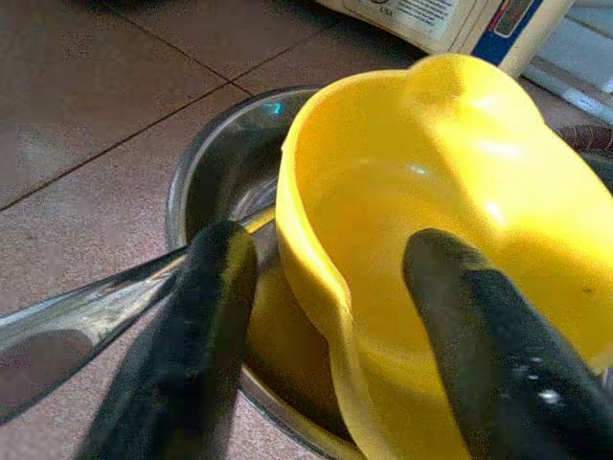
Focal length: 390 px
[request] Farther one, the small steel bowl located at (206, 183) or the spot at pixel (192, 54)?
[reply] Of the small steel bowl located at (206, 183) and the spot at pixel (192, 54), the more remote from the camera is the spot at pixel (192, 54).
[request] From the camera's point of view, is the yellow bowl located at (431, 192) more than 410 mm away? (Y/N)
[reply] N
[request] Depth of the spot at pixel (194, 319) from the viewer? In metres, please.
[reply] The depth of the spot at pixel (194, 319) is 0.06 m.
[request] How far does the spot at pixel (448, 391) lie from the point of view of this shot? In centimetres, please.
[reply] Seen from the camera, the spot at pixel (448, 391) lies at a depth of 8 cm.
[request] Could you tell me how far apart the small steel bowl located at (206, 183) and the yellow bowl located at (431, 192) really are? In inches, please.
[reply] distance from the small steel bowl located at (206, 183) to the yellow bowl located at (431, 192) is roughly 4 in
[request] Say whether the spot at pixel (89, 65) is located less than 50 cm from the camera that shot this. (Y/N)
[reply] Y
